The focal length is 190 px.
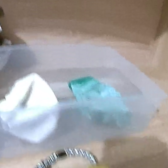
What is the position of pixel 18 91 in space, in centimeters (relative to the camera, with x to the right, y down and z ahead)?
(-7.4, 0.7, 20.3)

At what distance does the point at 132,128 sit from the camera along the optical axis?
0.26 meters

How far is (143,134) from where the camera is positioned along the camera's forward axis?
27.1 centimetres

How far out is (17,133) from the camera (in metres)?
0.17

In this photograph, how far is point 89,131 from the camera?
21.6 centimetres

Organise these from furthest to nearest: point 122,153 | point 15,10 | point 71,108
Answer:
point 15,10 → point 122,153 → point 71,108

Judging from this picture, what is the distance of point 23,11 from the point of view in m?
0.35

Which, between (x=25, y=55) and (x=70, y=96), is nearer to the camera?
(x=25, y=55)

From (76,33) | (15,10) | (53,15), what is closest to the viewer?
(15,10)

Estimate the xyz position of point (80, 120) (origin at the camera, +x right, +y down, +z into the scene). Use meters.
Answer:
(-0.003, 0.039, 0.197)

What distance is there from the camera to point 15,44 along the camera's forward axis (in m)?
0.38

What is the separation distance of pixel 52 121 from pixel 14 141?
0.04 metres

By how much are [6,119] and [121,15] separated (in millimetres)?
404

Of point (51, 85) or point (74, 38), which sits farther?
point (74, 38)

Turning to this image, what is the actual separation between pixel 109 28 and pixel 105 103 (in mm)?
316

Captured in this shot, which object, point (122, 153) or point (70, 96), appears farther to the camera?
point (70, 96)

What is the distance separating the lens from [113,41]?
48.6cm

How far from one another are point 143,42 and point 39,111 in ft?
1.48

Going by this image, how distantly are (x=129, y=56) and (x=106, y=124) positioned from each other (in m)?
0.35

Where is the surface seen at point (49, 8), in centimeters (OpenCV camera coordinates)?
(-6.4, -16.4, 37.6)

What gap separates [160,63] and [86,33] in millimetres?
238

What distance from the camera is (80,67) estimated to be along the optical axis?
0.35m

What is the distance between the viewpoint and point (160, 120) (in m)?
0.31
